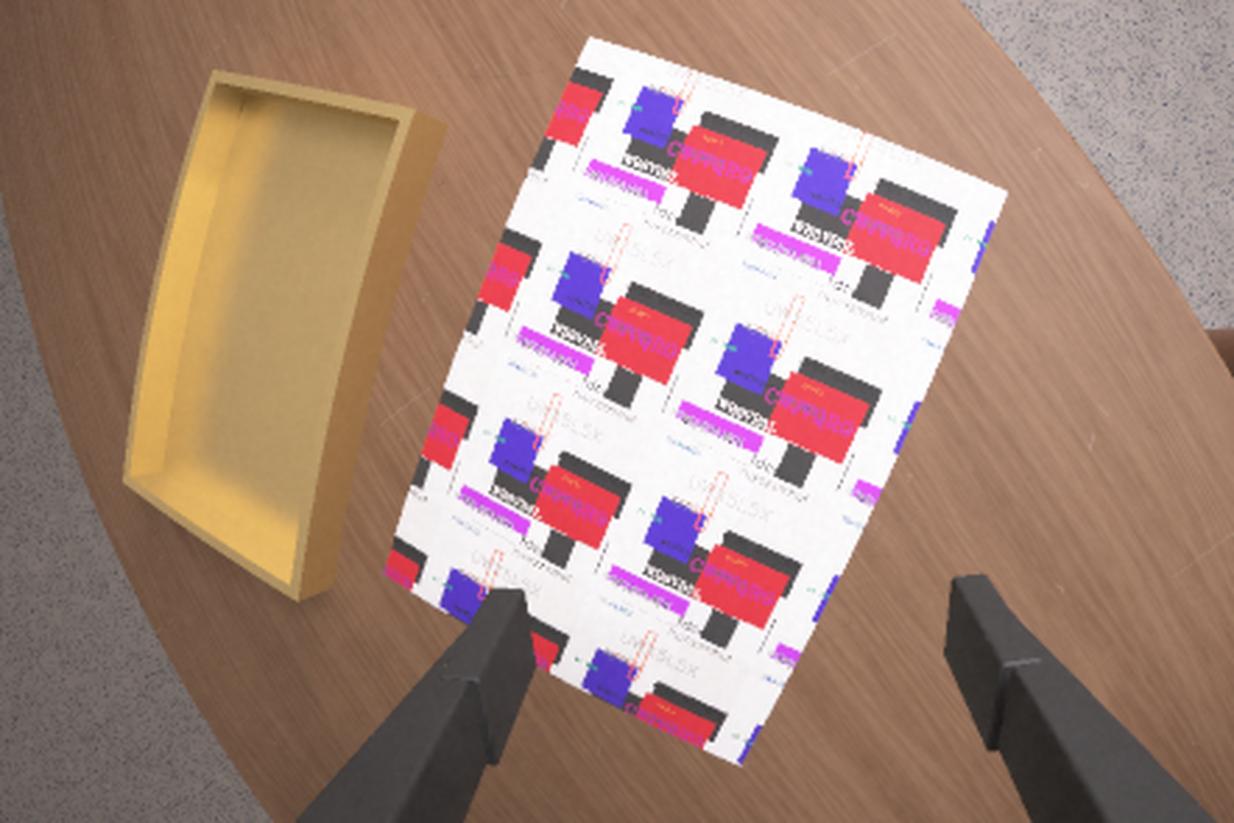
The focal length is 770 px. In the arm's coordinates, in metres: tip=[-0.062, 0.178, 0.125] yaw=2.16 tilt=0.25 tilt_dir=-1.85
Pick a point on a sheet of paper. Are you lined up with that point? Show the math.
Sheet of paper: pixel (688, 386)
Where the gripper would land: (806, 476)
Offset right in the picture ≈ -0.052 m
Offset up in the picture ≈ 0.041 m
Picture right, in the arm's axes = (cos(yaw), sin(yaw)) = (cos(2.16), sin(2.16)) = (-0.556, 0.831)
Picture up, in the arm's axes = (-sin(yaw), cos(yaw)) = (-0.831, -0.556)
Move = offset right * picture right + offset up * picture up = -0.052 * (-0.556, 0.831) + 0.041 * (-0.831, -0.556) = (-0.005, -0.066) m
Target = tip + move = (-0.062, 0.178) + (-0.005, -0.066) = (-0.067, 0.112) m
Distance to move = sqrt((-0.005)^2 + (-0.066)^2) = 0.066 m
Lined up (within 0.02 m)? 0.066 >= 0.02, so no
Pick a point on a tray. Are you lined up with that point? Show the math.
Tray: pixel (274, 319)
Where the gripper would land: (806, 476)
Offset right in the picture ≈ -0.290 m
Offset up in the picture ≈ 0.079 m
Picture right, in the arm's axes = (cos(yaw), sin(yaw)) = (cos(2.16), sin(2.16)) = (-0.556, 0.831)
Picture up, in the arm's axes = (-sin(yaw), cos(yaw)) = (-0.831, -0.556)
Move = offset right * picture right + offset up * picture up = -0.290 * (-0.556, 0.831) + 0.079 * (-0.831, -0.556) = (0.096, -0.285) m
Target = tip + move = (-0.062, 0.178) + (0.096, -0.285) = (0.034, -0.107) m
Distance to move = sqrt(0.096^2 + (-0.285)^2) = 0.301 m
Lined up (within 0.02 m)? 0.301 >= 0.02, so no
